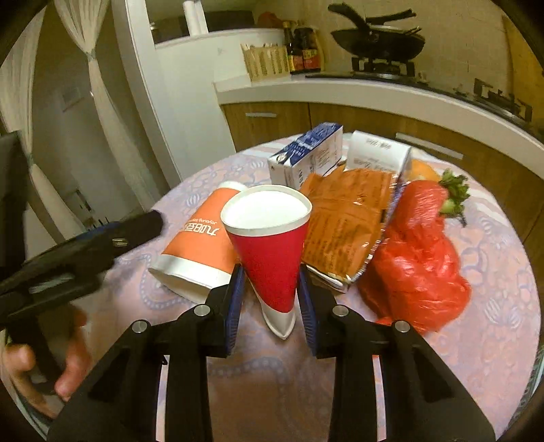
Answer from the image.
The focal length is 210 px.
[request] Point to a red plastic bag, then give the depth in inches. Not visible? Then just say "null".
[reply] (418, 265), 4.2 inches
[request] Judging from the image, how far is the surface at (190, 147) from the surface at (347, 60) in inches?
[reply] About 32.1 inches.
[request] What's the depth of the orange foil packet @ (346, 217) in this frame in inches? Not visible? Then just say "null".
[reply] About 5.1 inches.
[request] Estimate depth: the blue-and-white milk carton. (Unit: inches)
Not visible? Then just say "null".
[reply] About 8.8 inches.
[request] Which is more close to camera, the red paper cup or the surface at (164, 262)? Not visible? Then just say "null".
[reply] The red paper cup.
